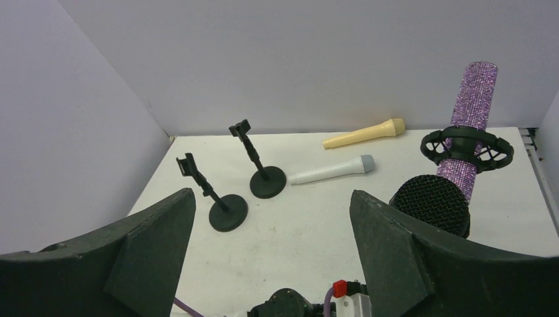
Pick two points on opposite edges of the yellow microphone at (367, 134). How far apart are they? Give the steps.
Physical span: about 22.8 cm
Endpoints: (325, 148), (404, 123)
Apparent span = sqrt((404 - 325)^2 + (148 - 123)^2) = 83 px
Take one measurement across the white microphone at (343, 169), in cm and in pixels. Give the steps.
Physical span: about 22.5 cm
Endpoints: (292, 184), (373, 161)
Apparent span = sqrt((373 - 292)^2 + (184 - 161)^2) = 84 px
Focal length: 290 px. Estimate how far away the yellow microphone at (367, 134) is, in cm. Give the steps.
Distance = focal length * physical span / apparent span = 290 * 22.8 / 83 = 79.7 cm
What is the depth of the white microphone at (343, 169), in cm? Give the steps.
Distance = focal length * physical span / apparent span = 290 * 22.5 / 84 = 77.7 cm
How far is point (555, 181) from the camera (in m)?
0.631
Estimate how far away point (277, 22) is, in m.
0.687
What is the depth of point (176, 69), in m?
0.881
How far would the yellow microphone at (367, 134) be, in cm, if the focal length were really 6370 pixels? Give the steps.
Distance = focal length * physical span / apparent span = 6370 * 22.8 / 83 = 1749.8 cm
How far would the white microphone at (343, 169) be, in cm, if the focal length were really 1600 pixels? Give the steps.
Distance = focal length * physical span / apparent span = 1600 * 22.5 / 84 = 428.6 cm
